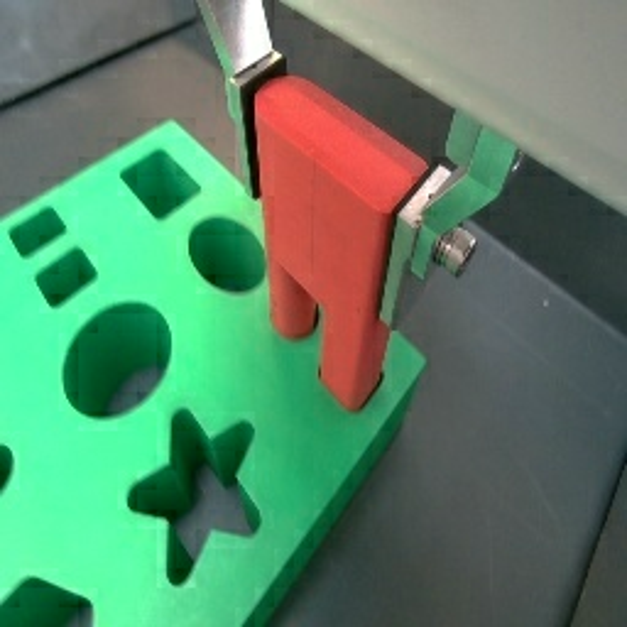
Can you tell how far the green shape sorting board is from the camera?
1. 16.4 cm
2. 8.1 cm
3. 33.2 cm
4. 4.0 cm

1.

